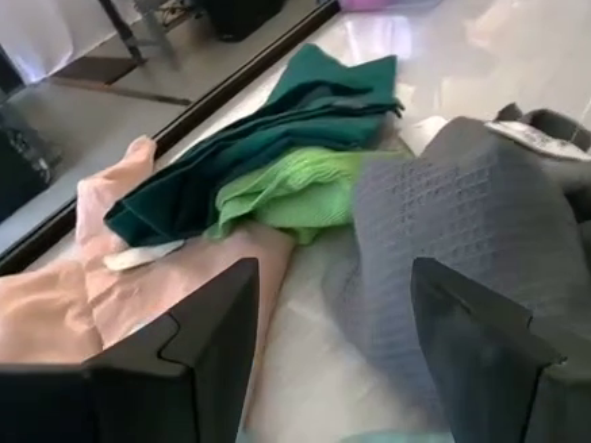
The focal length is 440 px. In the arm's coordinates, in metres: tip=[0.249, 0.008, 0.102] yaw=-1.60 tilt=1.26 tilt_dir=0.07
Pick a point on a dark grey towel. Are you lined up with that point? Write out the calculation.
Dark grey towel: pixel (474, 214)
Where the gripper would land, going straight down: below the image
Offset right in the image: about 0.042 m
Offset up in the image: about 0.035 m
Image right, in the arm's axes = (cos(yaw), sin(yaw)) = (cos(-1.60), sin(-1.60)) = (-0.029, -1.000)
Image up, in the arm's axes = (-sin(yaw), cos(yaw)) = (1.000, -0.029)
Move = offset right * image right + offset up * image up = 0.042 * (-0.029, -1.000) + 0.035 * (1.000, -0.029) = (0.034, -0.043) m
Goal = tip + move = (0.249, 0.008) + (0.034, -0.043) = (0.283, -0.035) m
Length of the move = sqrt(0.034^2 + (-0.043)^2) = 0.055 m
Lined up (within 0.02 m)? 0.055 >= 0.02, so no
